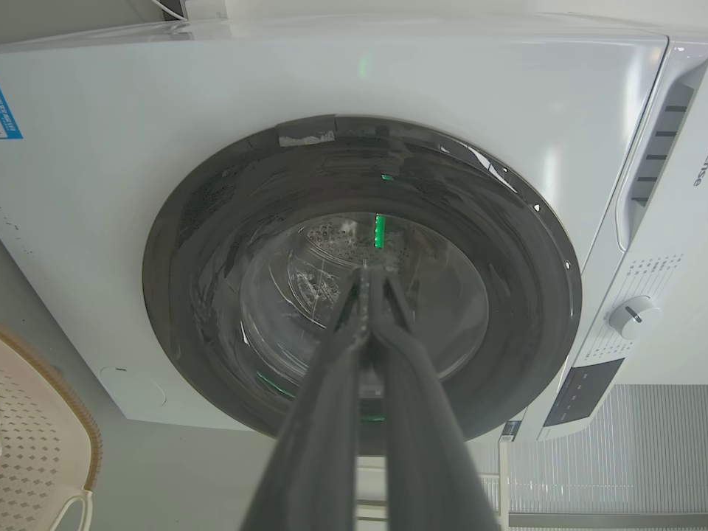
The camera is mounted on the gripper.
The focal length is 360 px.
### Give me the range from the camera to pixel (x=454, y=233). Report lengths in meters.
Maybe 0.364 m.

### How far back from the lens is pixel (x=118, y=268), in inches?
Around 18.5 in.

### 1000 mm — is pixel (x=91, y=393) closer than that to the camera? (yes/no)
yes

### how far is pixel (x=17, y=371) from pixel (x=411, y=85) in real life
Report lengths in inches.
That's roughly 19.8 in.

